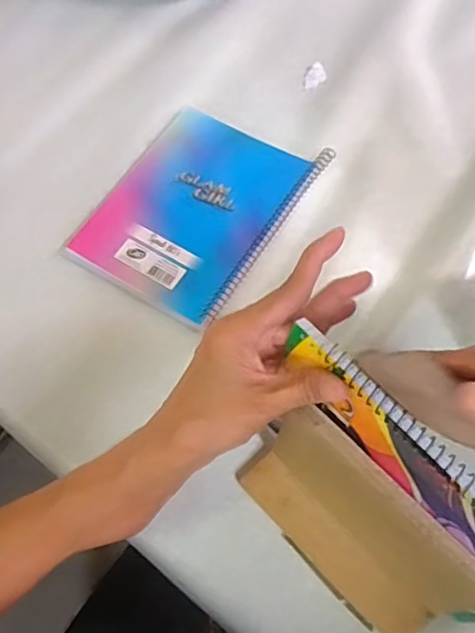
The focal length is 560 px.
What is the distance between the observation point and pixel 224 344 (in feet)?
1.026

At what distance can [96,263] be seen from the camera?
51.2 centimetres

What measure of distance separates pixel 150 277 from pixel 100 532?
247 mm

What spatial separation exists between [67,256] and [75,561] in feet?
2.823

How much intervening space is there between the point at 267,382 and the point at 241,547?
159mm

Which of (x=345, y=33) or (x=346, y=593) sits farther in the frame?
(x=345, y=33)

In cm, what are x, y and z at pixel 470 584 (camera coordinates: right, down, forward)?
(12.5, 14.3, 29.1)

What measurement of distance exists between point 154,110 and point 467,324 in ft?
1.207

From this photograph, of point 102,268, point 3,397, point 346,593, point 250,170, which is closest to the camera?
point 346,593

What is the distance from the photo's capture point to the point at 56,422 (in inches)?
17.53

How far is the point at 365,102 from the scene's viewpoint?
61.0cm

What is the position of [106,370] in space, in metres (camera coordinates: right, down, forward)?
(-0.110, 0.046, 0.465)

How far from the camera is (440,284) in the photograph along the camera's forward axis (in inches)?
20.29

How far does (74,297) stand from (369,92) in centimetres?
36.2

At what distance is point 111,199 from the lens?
0.546 m

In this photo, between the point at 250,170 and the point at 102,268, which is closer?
the point at 102,268

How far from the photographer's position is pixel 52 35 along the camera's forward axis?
660 millimetres

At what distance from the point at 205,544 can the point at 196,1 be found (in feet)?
1.929

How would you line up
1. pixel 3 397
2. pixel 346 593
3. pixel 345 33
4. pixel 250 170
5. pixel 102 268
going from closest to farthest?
pixel 346 593 → pixel 3 397 → pixel 102 268 → pixel 250 170 → pixel 345 33

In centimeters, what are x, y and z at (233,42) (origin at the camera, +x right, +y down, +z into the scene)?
(-0.7, -28.5, 65.2)

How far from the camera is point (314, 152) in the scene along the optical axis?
57.0cm

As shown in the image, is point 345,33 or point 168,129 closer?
point 168,129

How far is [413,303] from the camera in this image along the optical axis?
502mm
